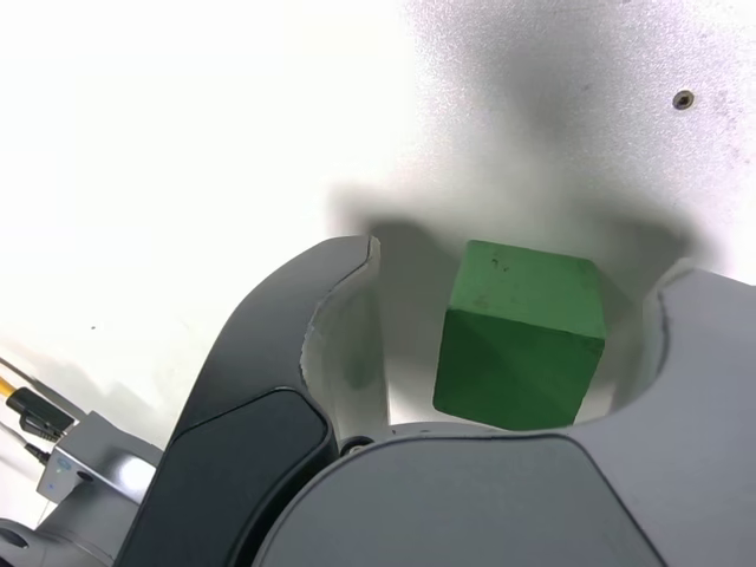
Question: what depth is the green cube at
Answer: I'd estimate 116 mm.

